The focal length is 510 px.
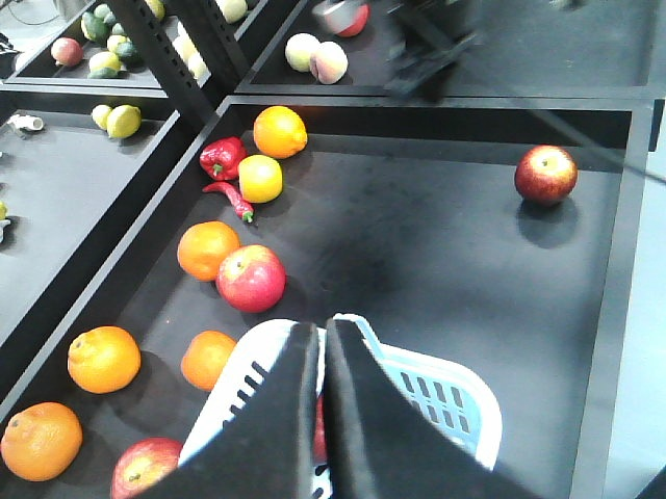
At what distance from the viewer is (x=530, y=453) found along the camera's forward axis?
53.3 cm

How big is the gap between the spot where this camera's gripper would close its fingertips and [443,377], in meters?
0.381

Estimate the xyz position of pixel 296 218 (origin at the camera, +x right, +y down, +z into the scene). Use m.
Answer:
(-0.046, -0.016, 0.855)

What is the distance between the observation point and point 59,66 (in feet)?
5.013

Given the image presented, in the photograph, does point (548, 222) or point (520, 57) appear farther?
point (520, 57)

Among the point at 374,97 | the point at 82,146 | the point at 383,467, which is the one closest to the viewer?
the point at 383,467

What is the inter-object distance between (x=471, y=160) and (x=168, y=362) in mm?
560

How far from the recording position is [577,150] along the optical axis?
2.449ft

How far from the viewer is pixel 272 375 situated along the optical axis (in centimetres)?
8.7

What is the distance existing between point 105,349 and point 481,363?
500mm

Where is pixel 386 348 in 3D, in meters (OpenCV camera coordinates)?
(0.061, 0.117, 0.495)

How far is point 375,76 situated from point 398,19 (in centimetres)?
58.4

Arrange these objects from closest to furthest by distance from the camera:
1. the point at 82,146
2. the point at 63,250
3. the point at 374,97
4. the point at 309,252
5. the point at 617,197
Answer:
the point at 617,197 → the point at 309,252 → the point at 374,97 → the point at 63,250 → the point at 82,146

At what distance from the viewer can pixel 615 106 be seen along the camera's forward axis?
68.6 cm

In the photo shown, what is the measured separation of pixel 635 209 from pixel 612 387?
221mm

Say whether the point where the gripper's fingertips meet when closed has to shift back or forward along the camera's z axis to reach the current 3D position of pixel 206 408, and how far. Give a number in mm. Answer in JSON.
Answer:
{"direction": "forward", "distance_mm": 400}

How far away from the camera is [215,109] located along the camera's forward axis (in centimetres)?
112.4

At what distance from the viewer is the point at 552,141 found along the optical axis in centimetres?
76.4

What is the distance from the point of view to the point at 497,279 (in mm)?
664

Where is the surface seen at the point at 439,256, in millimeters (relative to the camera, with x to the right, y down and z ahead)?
(163, 39, 714)

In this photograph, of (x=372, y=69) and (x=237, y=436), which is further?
(x=372, y=69)

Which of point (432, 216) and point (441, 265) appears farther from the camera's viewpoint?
point (432, 216)

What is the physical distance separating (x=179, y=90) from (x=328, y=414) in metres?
0.934

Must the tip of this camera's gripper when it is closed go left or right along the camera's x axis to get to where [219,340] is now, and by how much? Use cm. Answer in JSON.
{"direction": "left", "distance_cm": 13.8}

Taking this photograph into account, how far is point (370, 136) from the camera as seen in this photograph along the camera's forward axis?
3.016 ft

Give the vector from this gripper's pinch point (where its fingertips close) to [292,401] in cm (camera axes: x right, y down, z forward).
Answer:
(-0.5, -0.3, -4.0)

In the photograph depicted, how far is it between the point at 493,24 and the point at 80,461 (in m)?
1.033
